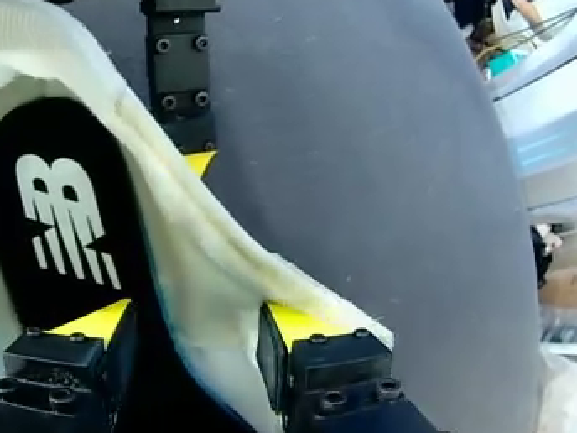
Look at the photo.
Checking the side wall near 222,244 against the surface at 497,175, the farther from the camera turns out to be the surface at 497,175.
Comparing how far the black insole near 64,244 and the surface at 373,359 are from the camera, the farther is the black insole near 64,244.
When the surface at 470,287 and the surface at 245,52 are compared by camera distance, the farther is the surface at 470,287.
